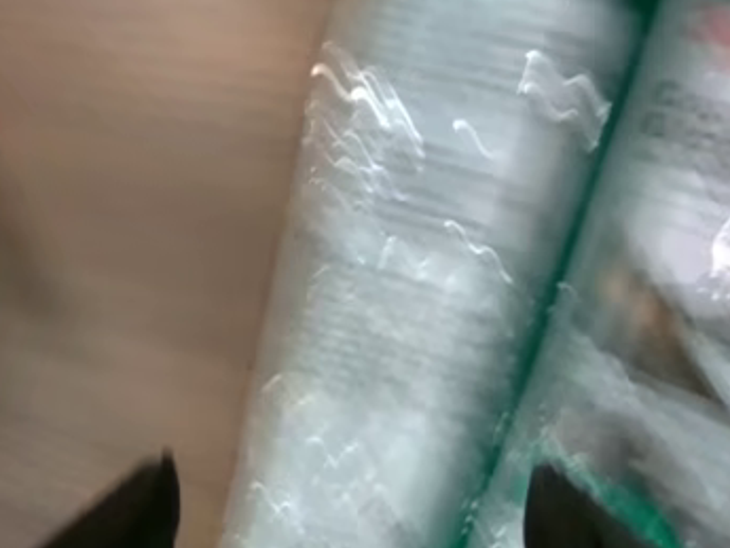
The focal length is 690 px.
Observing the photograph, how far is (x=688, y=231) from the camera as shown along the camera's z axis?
0.543 feet

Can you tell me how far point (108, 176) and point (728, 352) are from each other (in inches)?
7.09

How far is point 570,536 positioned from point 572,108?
118mm

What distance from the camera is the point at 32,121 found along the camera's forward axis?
21.5cm

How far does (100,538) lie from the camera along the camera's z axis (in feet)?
0.230

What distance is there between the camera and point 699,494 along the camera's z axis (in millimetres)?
178

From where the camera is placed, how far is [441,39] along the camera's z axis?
173mm

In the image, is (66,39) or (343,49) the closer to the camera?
(343,49)

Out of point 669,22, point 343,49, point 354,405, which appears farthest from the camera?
point 354,405

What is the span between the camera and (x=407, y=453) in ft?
0.656

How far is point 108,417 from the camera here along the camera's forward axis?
0.230 metres

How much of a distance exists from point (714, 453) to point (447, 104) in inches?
4.35

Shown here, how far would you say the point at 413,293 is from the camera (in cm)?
18.9

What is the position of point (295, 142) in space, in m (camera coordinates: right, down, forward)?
(-0.020, -0.037, 0.190)

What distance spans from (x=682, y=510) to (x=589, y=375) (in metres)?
0.042

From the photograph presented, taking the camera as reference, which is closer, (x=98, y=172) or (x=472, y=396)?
(x=472, y=396)

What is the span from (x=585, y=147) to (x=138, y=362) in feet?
0.493

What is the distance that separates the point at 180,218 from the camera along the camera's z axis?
0.676ft

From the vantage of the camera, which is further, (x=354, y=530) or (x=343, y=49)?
(x=354, y=530)

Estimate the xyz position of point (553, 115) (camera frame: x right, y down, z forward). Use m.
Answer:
(0.047, -0.039, 0.169)

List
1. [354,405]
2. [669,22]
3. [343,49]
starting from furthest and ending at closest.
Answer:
[354,405]
[343,49]
[669,22]

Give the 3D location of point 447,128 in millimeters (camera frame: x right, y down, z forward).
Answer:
(21, -38, 177)

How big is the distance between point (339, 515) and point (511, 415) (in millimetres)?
63
